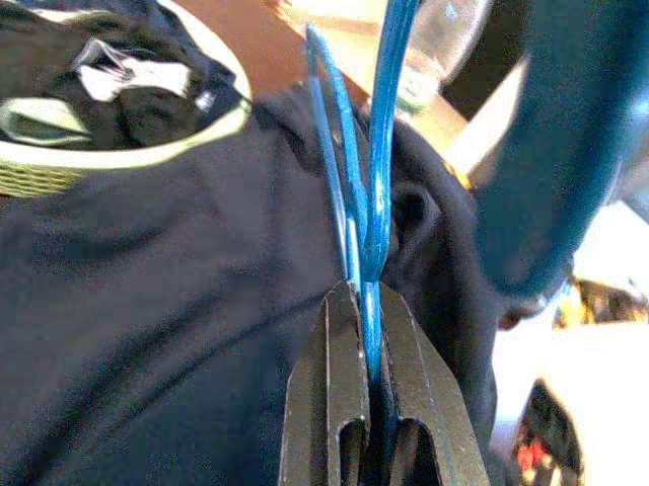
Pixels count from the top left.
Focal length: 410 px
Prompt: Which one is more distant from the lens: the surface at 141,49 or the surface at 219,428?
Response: The surface at 141,49 sits farther back.

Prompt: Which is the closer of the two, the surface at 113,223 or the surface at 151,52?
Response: The surface at 113,223, I think.

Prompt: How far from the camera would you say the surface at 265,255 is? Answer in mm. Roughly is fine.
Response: Close to 195 mm.

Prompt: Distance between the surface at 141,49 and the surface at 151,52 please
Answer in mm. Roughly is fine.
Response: Around 9 mm, point to point.

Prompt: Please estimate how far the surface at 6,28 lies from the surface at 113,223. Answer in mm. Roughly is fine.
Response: ~259 mm

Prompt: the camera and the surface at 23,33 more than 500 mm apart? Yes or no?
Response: no

